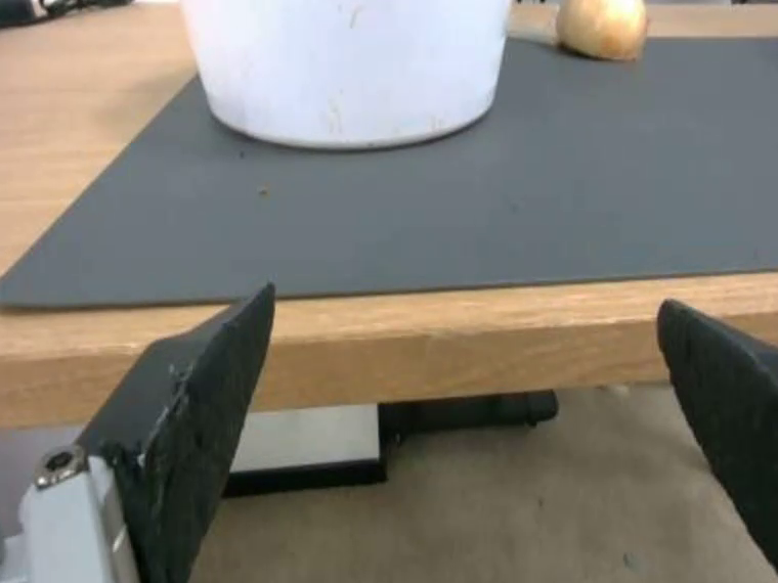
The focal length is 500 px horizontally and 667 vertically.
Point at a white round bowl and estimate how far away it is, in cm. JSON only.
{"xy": [345, 39], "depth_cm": 25.8}
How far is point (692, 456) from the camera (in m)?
1.22
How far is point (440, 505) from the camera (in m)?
1.10
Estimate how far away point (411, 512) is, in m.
1.09
